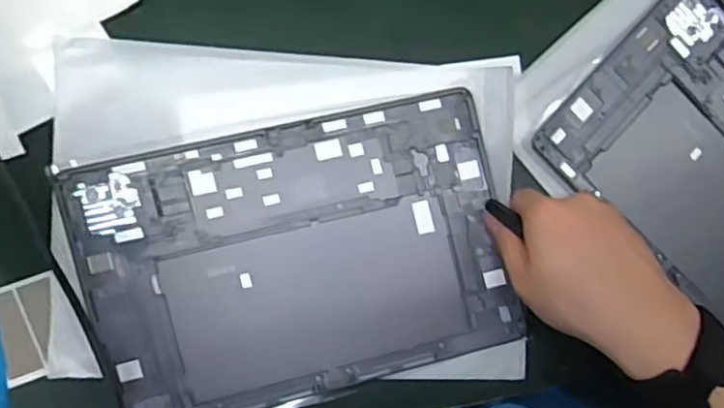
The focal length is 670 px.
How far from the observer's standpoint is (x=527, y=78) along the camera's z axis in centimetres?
44.2

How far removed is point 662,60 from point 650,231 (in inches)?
4.60

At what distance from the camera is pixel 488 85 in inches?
17.09

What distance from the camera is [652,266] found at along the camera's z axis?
1.175 feet

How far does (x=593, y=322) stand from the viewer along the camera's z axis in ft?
1.15

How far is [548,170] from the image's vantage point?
428 millimetres

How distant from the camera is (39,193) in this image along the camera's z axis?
43.1 cm

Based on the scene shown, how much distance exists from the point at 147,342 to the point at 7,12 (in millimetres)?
209

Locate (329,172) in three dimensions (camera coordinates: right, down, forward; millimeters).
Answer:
(-19, -19, 437)

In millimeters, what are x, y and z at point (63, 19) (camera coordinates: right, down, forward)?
(-173, -107, 439)

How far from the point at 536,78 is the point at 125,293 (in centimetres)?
29.1

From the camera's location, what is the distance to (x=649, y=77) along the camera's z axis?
17.39 inches

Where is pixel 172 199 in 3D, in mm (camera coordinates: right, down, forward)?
(-112, -2, 433)

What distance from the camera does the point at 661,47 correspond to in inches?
17.42

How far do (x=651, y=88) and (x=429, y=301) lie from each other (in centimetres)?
20.9

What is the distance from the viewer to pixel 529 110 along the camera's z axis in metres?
0.44

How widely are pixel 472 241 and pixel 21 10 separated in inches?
11.84

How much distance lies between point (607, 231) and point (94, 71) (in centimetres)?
31.2
